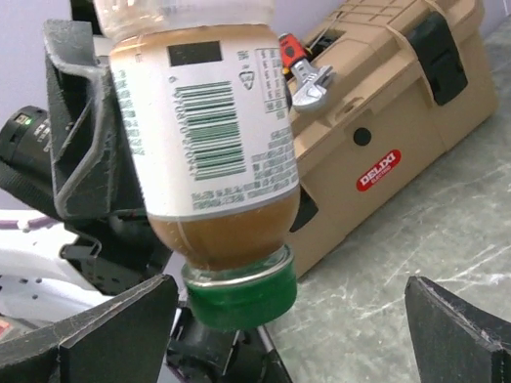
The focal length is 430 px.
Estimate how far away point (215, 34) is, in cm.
11.0
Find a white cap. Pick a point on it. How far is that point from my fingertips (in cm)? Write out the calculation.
Where the fingertips would meet: at (291, 286), depth ≈ 14.9 cm
White cap: at (134, 21), depth ≈ 11.0 cm
Ahead = object depth − fingertip depth = 11.0 − 14.9 = -3.9 cm
Right of the fingertips ≈ -4.0 cm
Down from the fingertips ≈ -7.4 cm
Total distance = √(ahead² + right² + down²) = √((-3.9)² + (-4.0)² + (-7.4)²) = 9.3 cm
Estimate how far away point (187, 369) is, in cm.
46.8
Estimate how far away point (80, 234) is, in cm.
31.3
